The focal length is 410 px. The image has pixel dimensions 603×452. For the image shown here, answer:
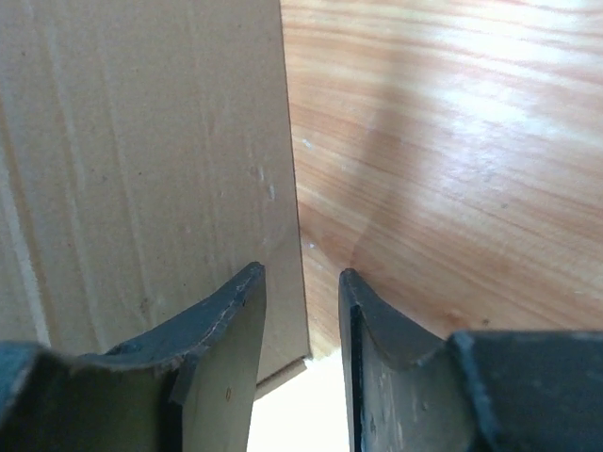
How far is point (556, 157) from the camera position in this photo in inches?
3.66

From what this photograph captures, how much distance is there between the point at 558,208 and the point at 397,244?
5.0cm

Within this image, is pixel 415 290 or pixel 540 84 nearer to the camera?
pixel 540 84

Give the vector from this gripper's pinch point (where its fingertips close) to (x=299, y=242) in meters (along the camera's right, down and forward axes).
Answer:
(-0.001, -0.010, 0.018)

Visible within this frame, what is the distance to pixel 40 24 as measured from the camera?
111 millimetres

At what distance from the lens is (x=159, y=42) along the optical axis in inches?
4.97

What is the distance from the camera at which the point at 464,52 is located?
0.103m

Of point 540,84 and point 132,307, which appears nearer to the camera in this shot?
point 540,84

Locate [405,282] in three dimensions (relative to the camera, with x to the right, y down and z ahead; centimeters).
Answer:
(3.5, 1.9, 13.3)

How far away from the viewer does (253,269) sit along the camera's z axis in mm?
139

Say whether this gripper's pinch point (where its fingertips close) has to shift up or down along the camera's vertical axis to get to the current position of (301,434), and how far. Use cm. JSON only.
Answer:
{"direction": "down", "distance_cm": 8.6}

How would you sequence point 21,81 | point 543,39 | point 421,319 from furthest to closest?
1. point 421,319
2. point 21,81
3. point 543,39

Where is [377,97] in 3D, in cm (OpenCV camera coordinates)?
(2.4, -4.0, 12.5)

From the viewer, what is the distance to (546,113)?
92 millimetres

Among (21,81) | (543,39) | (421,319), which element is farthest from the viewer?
(421,319)

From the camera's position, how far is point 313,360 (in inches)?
7.07

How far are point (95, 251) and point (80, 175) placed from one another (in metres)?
0.024

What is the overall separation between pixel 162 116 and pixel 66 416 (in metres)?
0.108

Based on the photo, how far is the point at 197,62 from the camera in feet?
0.437

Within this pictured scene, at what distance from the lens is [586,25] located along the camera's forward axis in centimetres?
8.3

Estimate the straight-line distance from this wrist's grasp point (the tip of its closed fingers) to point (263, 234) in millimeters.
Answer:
22

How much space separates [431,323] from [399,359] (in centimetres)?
7.1

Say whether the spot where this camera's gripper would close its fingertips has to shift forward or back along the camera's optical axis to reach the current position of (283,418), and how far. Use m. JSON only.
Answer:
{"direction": "forward", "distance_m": 0.060}

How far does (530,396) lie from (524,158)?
0.083 m

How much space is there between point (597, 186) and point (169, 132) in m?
0.121

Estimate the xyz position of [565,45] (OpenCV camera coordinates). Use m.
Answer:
(0.059, -0.040, 0.087)

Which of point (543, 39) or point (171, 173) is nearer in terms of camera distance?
point (543, 39)
